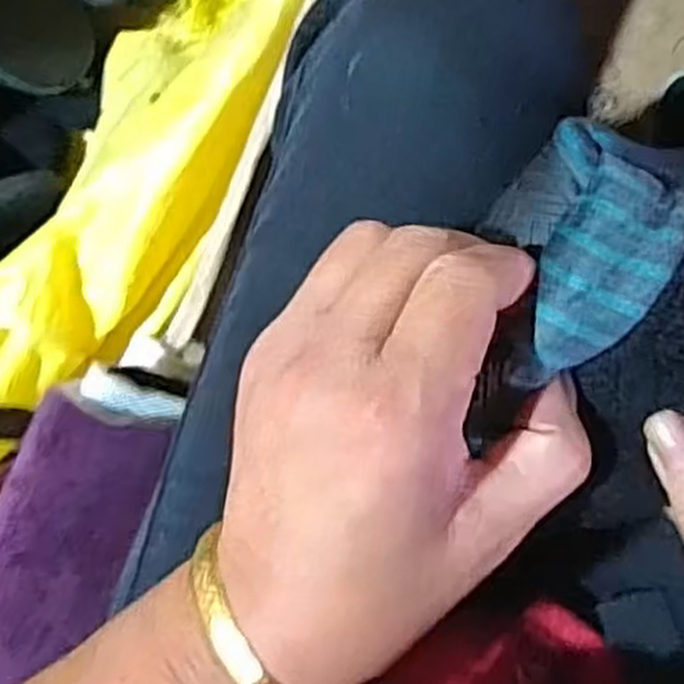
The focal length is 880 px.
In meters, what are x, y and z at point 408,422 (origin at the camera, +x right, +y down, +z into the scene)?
(0.017, 0.017, 0.207)

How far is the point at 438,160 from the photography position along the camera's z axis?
0.28m

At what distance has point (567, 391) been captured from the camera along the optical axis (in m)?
0.24

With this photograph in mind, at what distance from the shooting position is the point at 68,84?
2.293 feet

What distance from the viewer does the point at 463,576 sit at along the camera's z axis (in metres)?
0.23

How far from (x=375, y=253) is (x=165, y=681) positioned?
0.386 ft

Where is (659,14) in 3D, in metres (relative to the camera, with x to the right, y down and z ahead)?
(0.258, -0.265, 0.651)

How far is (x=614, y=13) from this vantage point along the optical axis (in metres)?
0.66

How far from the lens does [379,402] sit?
0.683 feet

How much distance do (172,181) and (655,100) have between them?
38.9 centimetres

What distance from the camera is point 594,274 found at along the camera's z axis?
22.8 cm

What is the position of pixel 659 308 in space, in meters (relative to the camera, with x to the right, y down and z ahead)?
(0.086, -0.009, 0.229)

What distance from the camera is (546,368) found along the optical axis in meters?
0.24

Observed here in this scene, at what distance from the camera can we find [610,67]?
0.67m

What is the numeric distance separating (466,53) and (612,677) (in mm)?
240
